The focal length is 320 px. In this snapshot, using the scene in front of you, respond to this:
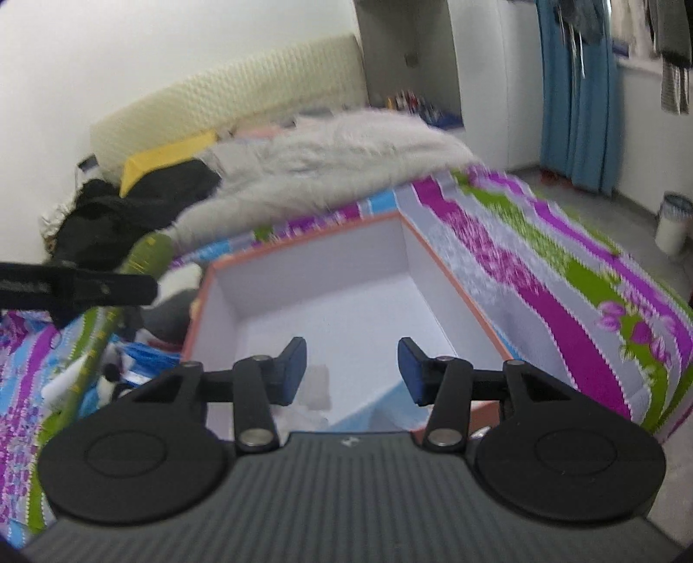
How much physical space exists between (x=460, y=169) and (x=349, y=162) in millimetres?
316

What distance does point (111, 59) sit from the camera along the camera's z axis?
1.295m

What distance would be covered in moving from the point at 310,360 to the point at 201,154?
96.8cm

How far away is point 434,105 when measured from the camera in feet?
6.048

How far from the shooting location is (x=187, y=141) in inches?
64.28

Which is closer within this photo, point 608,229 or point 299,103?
point 608,229

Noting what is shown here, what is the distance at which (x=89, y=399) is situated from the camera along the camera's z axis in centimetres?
40.3

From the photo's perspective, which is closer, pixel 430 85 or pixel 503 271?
pixel 503 271

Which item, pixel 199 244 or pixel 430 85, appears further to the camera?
pixel 430 85

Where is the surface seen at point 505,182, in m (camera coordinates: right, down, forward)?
(0.398, -0.225, 0.736)

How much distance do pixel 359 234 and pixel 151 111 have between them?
186.3 centimetres

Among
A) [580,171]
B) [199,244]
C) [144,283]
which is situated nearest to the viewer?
[144,283]

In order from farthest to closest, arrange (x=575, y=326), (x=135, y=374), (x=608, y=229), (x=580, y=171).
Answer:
(x=580, y=171) → (x=608, y=229) → (x=135, y=374) → (x=575, y=326)

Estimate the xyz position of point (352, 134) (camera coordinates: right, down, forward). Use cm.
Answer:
(0.8, -49.7, 111.5)

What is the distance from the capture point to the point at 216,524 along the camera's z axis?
36 mm

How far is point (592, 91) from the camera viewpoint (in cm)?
129.3

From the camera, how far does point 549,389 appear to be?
76 mm

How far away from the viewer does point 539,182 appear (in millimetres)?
1918

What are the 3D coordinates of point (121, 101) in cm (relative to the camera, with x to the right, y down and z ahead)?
(-147.4, -108.6, 147.3)

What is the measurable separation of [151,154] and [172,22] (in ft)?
2.905

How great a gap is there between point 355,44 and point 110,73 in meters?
1.617

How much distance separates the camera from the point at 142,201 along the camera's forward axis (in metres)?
0.750

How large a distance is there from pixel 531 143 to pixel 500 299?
2026 mm
